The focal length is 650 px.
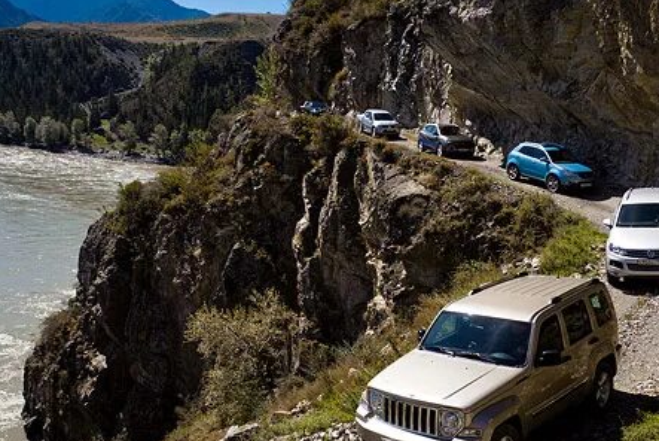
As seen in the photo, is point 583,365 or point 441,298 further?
point 441,298

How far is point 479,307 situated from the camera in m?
8.64

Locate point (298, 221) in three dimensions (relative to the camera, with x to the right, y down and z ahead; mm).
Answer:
(-1402, 27, 29813)

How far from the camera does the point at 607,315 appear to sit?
30.5 feet

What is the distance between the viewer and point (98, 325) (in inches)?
1262

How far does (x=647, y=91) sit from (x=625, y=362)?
45.7 ft

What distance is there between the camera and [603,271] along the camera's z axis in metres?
15.5

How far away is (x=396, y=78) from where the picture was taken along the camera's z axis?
36.8 meters

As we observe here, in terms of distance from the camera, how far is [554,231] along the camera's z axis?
19.9m

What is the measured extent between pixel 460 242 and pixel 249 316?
404 inches

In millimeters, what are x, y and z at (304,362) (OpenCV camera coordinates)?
(-909, 5254, 24078)

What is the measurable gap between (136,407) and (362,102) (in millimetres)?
21539

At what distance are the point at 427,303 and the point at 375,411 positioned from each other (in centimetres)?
1057

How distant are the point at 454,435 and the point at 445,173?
18.3 meters

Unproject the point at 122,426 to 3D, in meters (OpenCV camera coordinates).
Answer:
(-9.64, 9.63, 30.68)

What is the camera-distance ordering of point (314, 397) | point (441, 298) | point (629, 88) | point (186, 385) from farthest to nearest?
point (186, 385) → point (629, 88) → point (441, 298) → point (314, 397)

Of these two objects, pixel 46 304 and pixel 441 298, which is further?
pixel 46 304

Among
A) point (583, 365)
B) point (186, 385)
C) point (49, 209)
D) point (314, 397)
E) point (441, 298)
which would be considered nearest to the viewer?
point (583, 365)

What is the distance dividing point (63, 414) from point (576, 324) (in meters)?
28.0

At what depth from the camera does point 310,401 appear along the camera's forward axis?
13.2 meters

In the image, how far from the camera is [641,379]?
1003 centimetres

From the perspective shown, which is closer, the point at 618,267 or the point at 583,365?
the point at 583,365

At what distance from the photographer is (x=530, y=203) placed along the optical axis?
21.2 meters
